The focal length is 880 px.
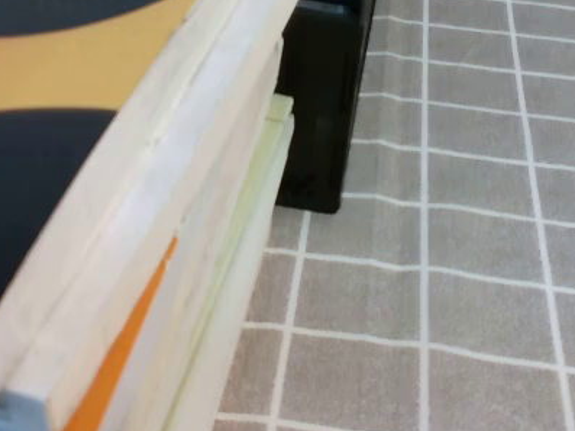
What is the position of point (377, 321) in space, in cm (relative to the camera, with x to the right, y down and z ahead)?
(3.4, 3.9, 32.8)

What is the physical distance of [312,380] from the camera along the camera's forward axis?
306mm

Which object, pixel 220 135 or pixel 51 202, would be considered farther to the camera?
pixel 220 135

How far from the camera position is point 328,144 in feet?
1.126

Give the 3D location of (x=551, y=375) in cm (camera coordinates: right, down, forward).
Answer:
(9.4, 5.7, 31.6)

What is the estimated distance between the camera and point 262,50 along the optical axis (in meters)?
0.219

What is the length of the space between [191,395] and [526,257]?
6.93 inches

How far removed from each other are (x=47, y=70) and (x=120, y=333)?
0.052m

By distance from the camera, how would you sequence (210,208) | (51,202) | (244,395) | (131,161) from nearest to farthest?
(51,202), (131,161), (210,208), (244,395)

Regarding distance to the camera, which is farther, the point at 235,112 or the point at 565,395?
the point at 565,395

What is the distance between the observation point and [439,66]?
0.464 metres

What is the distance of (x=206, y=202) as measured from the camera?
216mm

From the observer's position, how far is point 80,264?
15.6 centimetres

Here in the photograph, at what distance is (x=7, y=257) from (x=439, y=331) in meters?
0.220

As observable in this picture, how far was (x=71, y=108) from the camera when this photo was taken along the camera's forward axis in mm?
160

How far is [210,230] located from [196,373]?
40 millimetres

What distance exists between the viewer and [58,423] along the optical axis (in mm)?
142

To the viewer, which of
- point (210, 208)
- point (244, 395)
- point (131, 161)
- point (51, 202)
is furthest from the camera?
point (244, 395)

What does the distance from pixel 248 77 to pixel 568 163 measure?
0.794 ft

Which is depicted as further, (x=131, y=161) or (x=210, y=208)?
(x=210, y=208)

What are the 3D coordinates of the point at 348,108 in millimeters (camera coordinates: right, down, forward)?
(23, -41, 331)

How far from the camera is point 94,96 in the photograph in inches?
6.41
